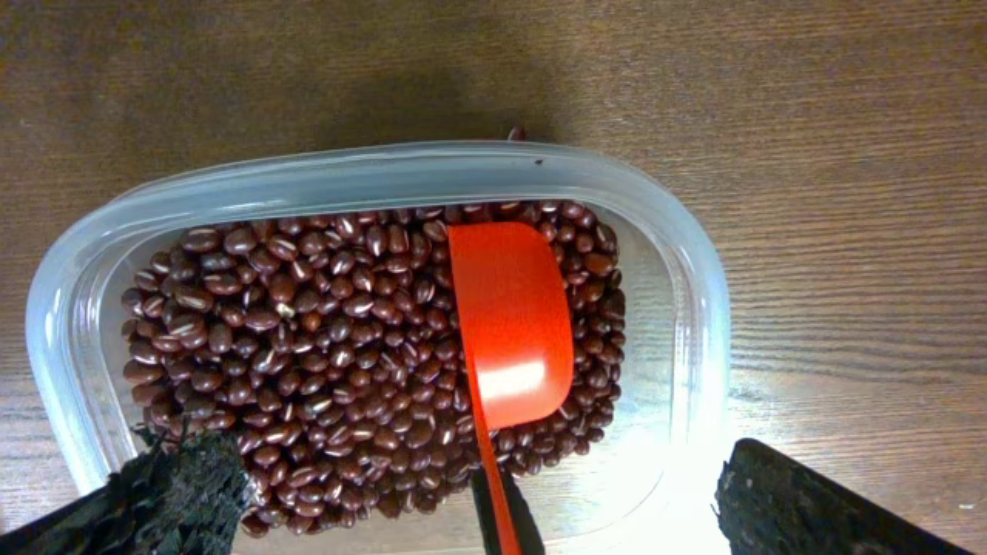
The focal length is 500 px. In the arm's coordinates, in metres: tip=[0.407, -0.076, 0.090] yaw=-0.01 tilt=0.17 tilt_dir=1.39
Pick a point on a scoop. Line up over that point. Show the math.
Scoop: at (515, 329)
Where the gripper would land: (485, 379)
Error right in the picture ≈ 0.008 m
Error up in the picture ≈ 0.012 m
Picture right, in the arm's axes = (cos(yaw), sin(yaw)) = (cos(-0.01), sin(-0.01)) = (1.000, -0.010)
Picture up, in the arm's axes = (-sin(yaw), cos(yaw)) = (0.010, 1.000)
Move = error right × picture right + error up × picture up = 0.008 × (1.000, -0.010) + 0.012 × (0.010, 1.000) = (0.008, 0.012) m
Goal = tip + move = (0.407, -0.076) + (0.008, 0.012) = (0.415, -0.064) m
Distance to move = √(0.008² + 0.012²) = 0.014 m
Already lined up (within 0.02 m)? 0.014 < 0.02, so yes
